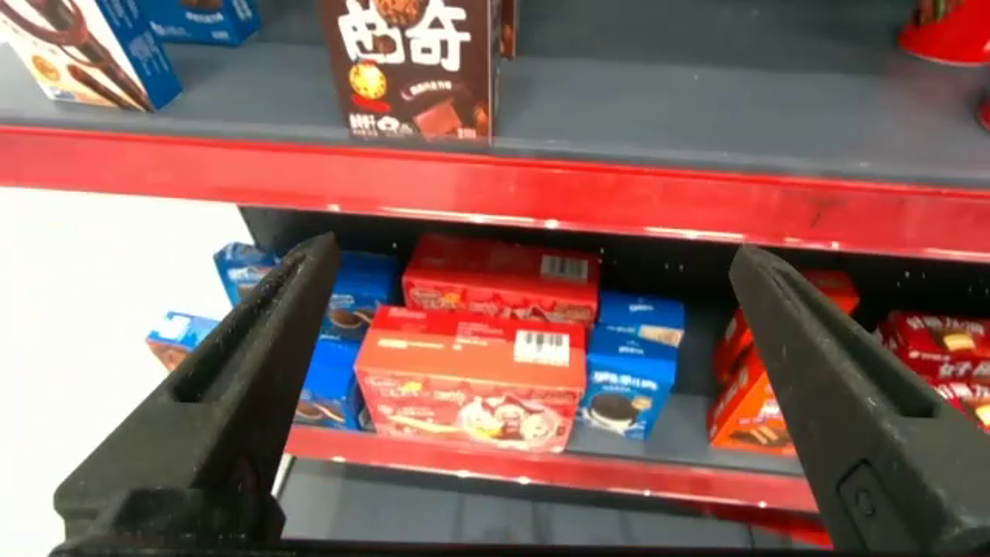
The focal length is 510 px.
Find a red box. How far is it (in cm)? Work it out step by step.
Location: (472, 379)
Edges: (354, 369), (584, 390)
Size in the image = sqrt((584 - 354)^2 + (390 - 369)^2) = 231 px
True size ≈ 22.9 cm
Depth = focal length * true size / size in the image = 510 * 22.9 / 231 = 50.6 cm
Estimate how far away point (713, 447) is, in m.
0.60
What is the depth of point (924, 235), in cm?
28.0
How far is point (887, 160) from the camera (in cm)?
29.5
